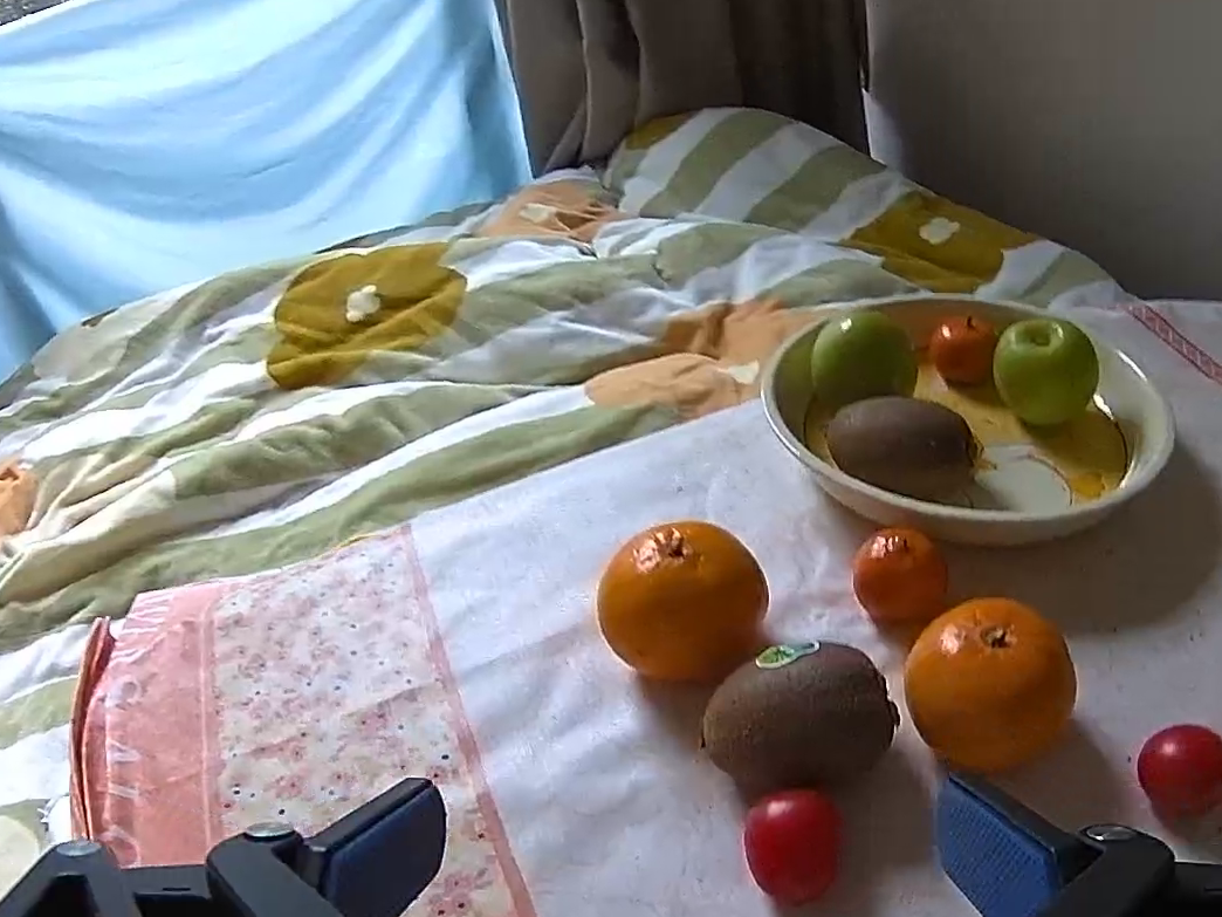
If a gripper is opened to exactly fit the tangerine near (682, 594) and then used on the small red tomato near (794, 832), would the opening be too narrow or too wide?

too wide

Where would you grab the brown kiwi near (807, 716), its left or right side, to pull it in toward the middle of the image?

left

